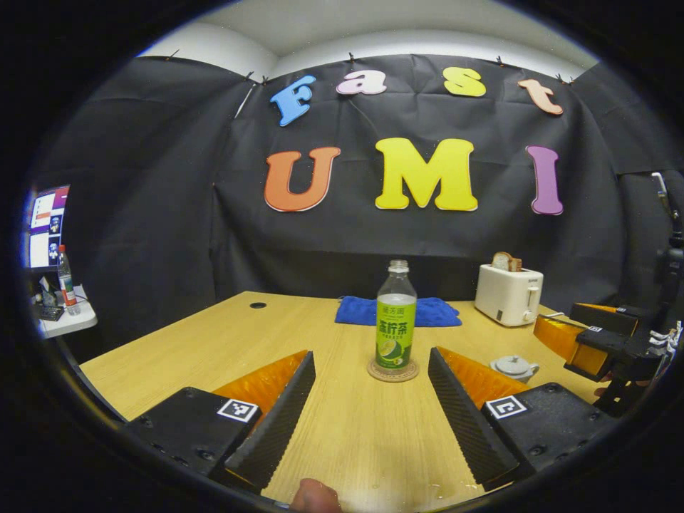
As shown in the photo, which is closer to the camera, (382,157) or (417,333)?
(417,333)

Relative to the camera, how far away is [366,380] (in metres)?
0.302

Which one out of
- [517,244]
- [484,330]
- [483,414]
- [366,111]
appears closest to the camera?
[483,414]

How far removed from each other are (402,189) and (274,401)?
2.398 ft

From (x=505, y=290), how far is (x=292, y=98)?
1219mm

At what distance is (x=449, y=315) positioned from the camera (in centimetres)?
54.4

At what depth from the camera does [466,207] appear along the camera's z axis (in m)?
0.634

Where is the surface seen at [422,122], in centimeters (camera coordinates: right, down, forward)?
(27.8, -57.1, 66.9)

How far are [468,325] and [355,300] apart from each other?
1.144 feet

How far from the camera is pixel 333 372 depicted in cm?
32.6

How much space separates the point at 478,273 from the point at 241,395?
29.36 inches

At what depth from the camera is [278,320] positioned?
540 mm

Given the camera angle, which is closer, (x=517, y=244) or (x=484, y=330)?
(x=484, y=330)

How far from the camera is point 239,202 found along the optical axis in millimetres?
817

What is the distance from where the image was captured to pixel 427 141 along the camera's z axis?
0.664 metres

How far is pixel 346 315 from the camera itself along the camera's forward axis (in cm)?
57.6

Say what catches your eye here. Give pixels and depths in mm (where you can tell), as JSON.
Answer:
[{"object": "coaster", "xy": [393, 370], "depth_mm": 312}, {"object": "water bottle", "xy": [396, 324]}]

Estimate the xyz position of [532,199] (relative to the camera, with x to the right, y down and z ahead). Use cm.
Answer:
(63.6, -23.1, 54.8)
